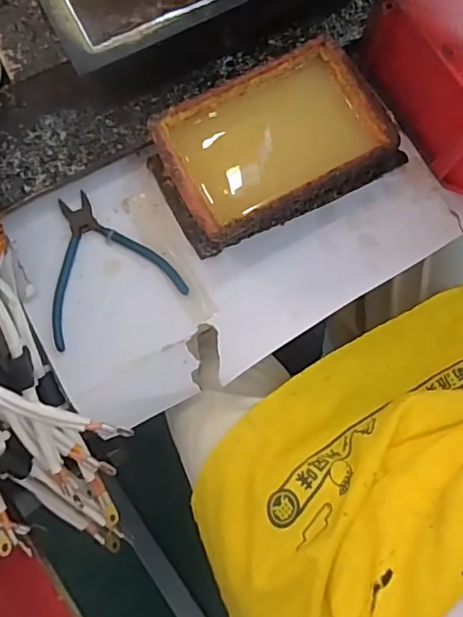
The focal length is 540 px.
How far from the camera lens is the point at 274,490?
507 millimetres

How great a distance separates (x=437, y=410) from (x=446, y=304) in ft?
0.42

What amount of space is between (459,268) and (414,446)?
0.767ft

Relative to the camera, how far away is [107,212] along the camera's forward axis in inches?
20.97

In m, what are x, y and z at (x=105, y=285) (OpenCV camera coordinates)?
(-0.120, -0.026, 0.524)

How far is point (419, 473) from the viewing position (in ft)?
1.64

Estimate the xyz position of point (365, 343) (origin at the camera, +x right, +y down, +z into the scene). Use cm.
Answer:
(14.4, 3.4, 57.6)

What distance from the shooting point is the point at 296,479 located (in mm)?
511

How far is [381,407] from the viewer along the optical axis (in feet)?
1.77

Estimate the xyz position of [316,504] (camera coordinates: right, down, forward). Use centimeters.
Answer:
(7.6, 16.8, 50.2)

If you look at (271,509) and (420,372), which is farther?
(420,372)

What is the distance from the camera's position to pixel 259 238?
52.0 cm

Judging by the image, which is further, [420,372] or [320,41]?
[420,372]

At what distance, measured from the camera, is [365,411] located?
55.2 centimetres

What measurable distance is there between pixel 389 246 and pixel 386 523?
0.24 meters

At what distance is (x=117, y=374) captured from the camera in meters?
0.51

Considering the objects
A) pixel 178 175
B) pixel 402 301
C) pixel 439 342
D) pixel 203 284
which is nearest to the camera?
pixel 178 175

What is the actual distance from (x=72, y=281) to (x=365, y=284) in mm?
279

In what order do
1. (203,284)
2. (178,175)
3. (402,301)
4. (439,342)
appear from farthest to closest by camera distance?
1. (402,301)
2. (439,342)
3. (203,284)
4. (178,175)

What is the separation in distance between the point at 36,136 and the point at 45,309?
181 millimetres

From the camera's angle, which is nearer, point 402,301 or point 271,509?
point 271,509

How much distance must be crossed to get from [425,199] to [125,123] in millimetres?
318

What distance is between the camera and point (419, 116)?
0.50 meters
